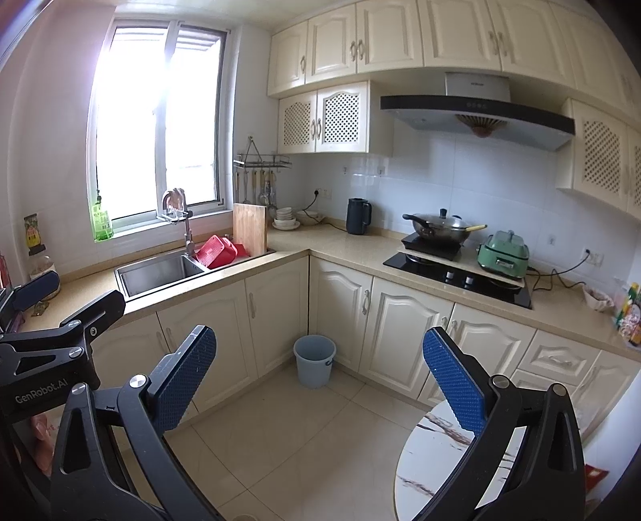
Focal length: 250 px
At what distance from the camera does the point at (468, 107) appear?

The depth is 2.3 ft.

Estimate depth: the point at (341, 342).

Somewhere near 4.7 ft.

What's the distance to the point at (437, 182) from the camera position?

It's roughly 4.4 ft from the lens.

What depth does the camera see the point at (287, 371) at?

Close to 4.8 ft.

Please estimate how far the point at (341, 342) lies from the point at (437, 182).

Somewhere around 3.8 ft.

